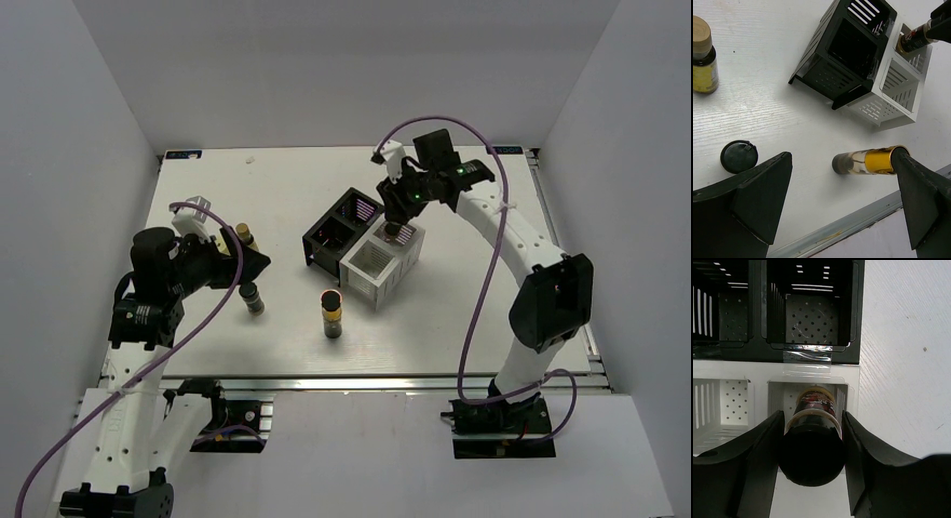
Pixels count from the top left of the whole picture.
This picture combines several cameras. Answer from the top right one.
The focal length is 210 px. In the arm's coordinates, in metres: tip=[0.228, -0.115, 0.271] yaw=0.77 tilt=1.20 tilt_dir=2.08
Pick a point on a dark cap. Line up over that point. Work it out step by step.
Dark cap: pixel (738, 156)
Where the gripper would land: (764, 172)
Error right in the picture ≈ -0.053 m
Error up in the picture ≈ 0.012 m
Picture right, in the arm's axes = (cos(yaw), sin(yaw)) = (cos(0.77), sin(0.77)) = (0.718, 0.696)
Picture up, in the arm's axes = (-sin(yaw), cos(yaw)) = (-0.696, 0.718)
Move = error right × picture right + error up × picture up = -0.053 × (0.718, 0.696) + 0.012 × (-0.696, 0.718) = (-0.046, -0.028) m
New position = tip + move = (0.228, -0.115) + (-0.046, -0.028) = (0.182, -0.143) m
Distance to move = √((-0.046)² + (-0.028)²) = 0.054 m
Lined up to begin with (within 0.02 m)? 0.054 ≥ 0.02, so no
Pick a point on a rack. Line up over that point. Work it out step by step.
Rack: pixel (817, 71)
Where the gripper would land: (764, 172)
Error right in the picture ≈ 0.050 m
Error up in the picture ≈ 0.162 m
Picture right, in the arm's axes = (cos(yaw), sin(yaw)) = (cos(0.77), sin(0.77)) = (0.718, 0.696)
Picture up, in the arm's axes = (-sin(yaw), cos(yaw)) = (-0.696, 0.718)
Move = error right × picture right + error up × picture up = 0.050 × (0.718, 0.696) + 0.162 × (-0.696, 0.718) = (-0.077, 0.151) m
New position = tip + move = (0.228, -0.115) + (-0.077, 0.151) = (0.151, 0.036) m
Distance to move = √((-0.077)² + 0.151²) = 0.169 m
Lined up to begin with (within 0.02 m)? 0.169 ≥ 0.02, so no
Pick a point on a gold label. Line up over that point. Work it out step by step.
Gold label: pixel (871, 161)
Where the gripper would land: (764, 172)
Error right in the picture ≈ 0.128 m
Error up in the picture ≈ 0.014 m
Picture right, in the arm's axes = (cos(yaw), sin(yaw)) = (cos(0.77), sin(0.77)) = (0.718, 0.696)
Picture up, in the arm's axes = (-sin(yaw), cos(yaw)) = (-0.696, 0.718)
Move = error right × picture right + error up × picture up = 0.128 × (0.718, 0.696) + 0.014 × (-0.696, 0.718) = (0.082, 0.099) m
New position = tip + move = (0.228, -0.115) + (0.082, 0.099) = (0.310, -0.016) m
Distance to move = √(0.082² + 0.099²) = 0.129 m
Lined up to begin with (within 0.02 m)? 0.129 ≥ 0.02, so no
